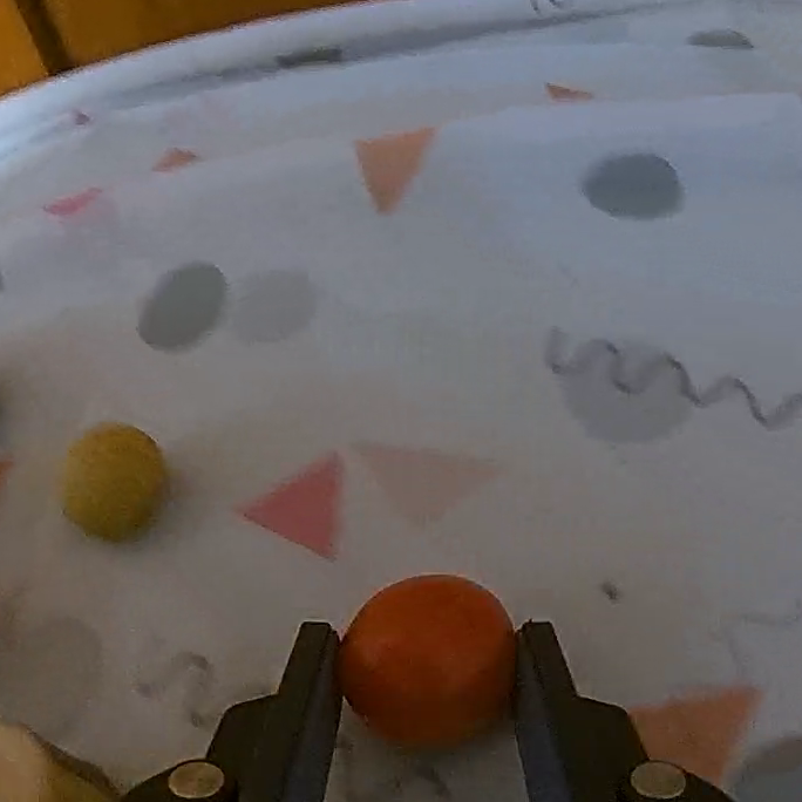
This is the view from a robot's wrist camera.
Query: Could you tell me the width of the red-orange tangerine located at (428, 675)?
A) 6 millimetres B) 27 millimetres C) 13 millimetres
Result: B
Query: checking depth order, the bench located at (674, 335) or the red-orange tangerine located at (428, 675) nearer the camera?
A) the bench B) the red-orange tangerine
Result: B
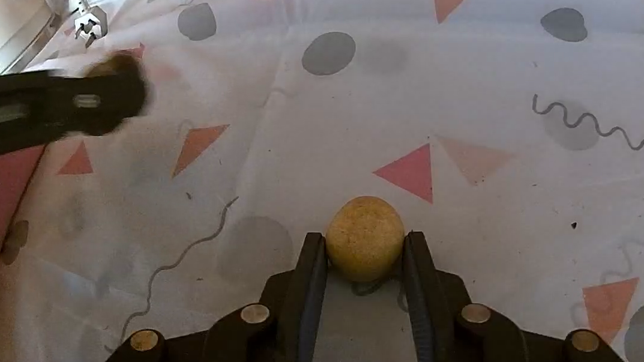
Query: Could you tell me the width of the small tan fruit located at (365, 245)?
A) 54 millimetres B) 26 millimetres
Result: B
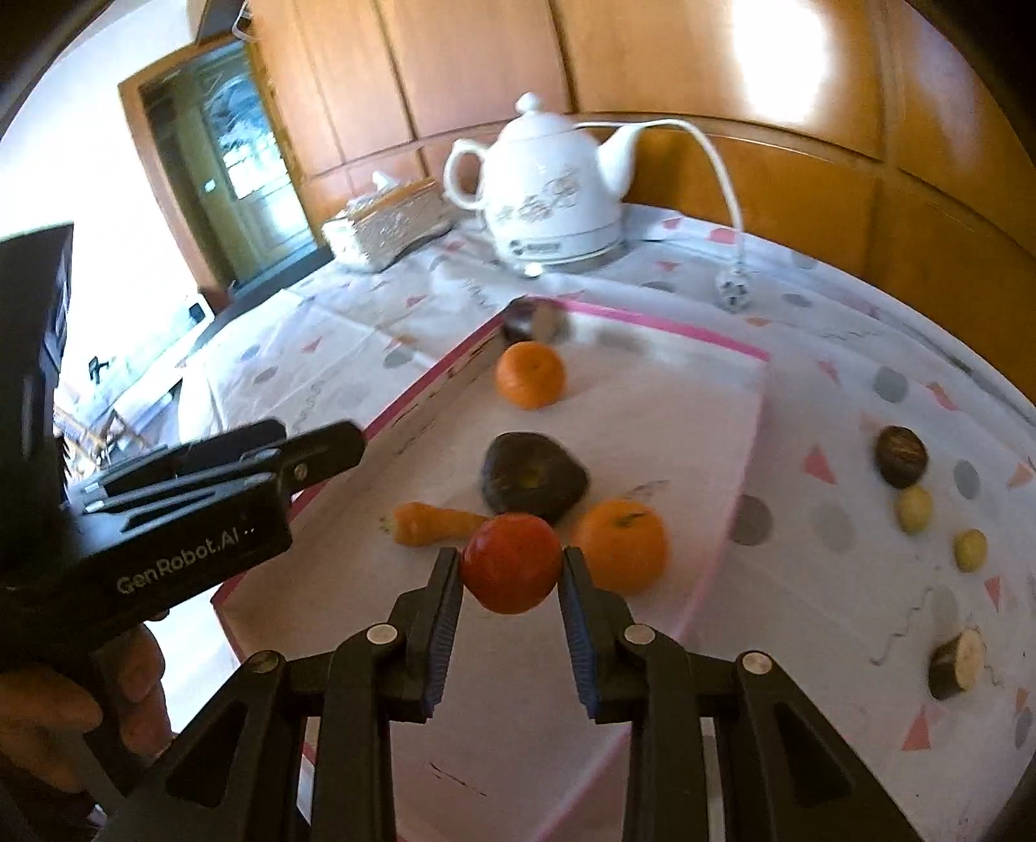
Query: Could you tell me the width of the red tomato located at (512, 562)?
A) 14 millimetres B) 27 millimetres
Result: B
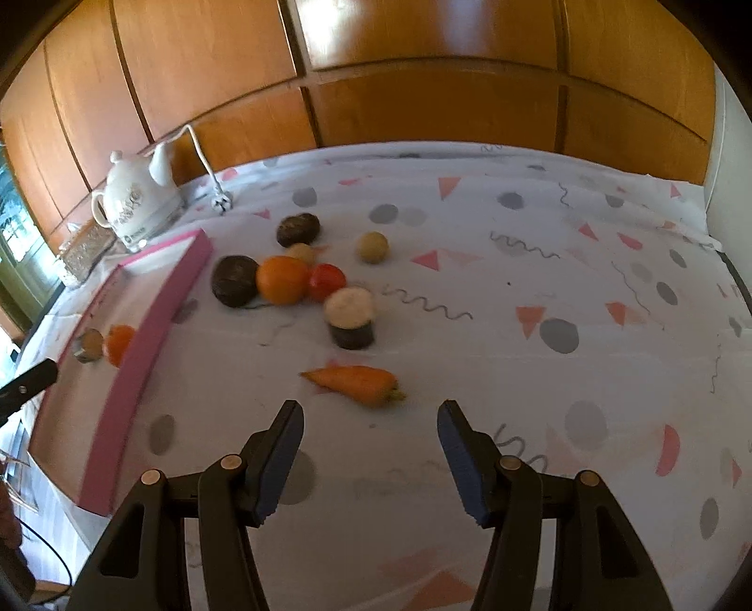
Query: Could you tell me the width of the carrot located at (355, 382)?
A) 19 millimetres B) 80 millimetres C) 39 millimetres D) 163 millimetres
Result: A
